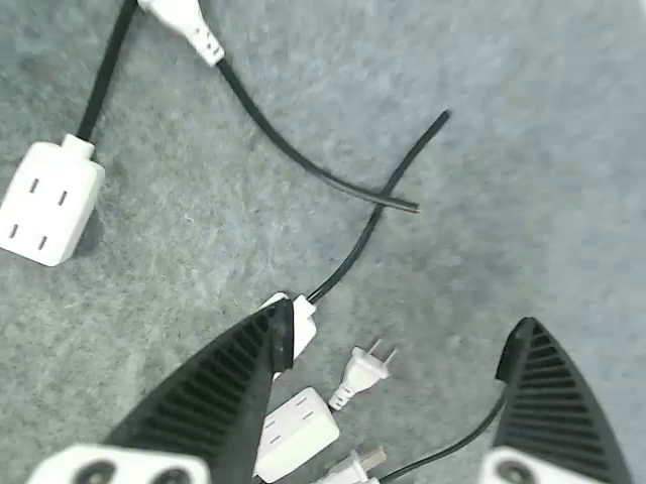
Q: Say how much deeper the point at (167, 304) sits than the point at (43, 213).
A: 41 mm
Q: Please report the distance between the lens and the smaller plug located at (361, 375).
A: 269 mm
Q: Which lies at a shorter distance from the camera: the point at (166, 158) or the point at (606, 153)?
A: The point at (166, 158)
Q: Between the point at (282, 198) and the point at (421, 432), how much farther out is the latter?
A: 61 mm
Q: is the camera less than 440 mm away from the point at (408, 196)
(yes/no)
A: Yes
